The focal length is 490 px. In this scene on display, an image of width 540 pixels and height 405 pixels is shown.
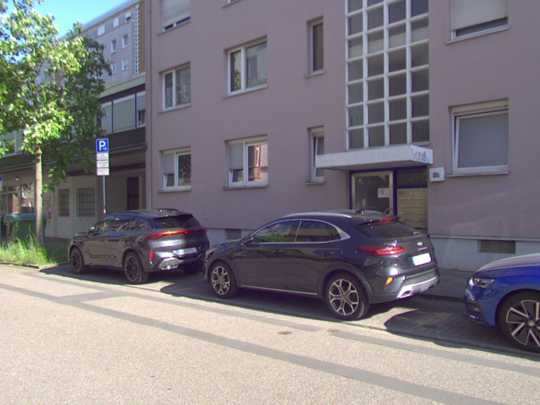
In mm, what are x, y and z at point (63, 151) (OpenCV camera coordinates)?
(-7131, -1706, 16571)

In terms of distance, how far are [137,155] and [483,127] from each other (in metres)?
12.5

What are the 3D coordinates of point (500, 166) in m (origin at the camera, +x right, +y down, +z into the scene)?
(4.60, -0.70, 10.03)

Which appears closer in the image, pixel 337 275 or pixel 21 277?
pixel 337 275

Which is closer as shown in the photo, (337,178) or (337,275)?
(337,275)

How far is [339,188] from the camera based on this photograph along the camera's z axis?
1224 centimetres

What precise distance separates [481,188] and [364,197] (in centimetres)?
336

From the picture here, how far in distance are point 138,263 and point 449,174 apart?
683cm

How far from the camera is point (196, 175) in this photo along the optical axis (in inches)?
624

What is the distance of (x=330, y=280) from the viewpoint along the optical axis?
7.23m

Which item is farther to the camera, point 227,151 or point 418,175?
point 227,151

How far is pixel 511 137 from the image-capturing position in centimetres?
973

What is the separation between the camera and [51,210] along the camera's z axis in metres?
27.3

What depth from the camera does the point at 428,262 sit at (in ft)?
23.4

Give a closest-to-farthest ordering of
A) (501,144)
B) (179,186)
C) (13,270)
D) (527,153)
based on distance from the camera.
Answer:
(527,153)
(501,144)
(13,270)
(179,186)

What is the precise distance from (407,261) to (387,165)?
180 inches

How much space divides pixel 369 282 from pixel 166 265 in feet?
16.5

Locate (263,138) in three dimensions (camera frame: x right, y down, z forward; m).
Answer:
(-0.21, -1.80, 14.17)

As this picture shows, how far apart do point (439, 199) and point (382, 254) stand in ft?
14.6

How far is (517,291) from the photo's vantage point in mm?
5544

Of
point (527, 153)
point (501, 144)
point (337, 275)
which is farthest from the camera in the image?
point (501, 144)

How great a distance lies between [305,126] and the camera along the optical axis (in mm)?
12947

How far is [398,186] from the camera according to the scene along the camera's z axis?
1141cm
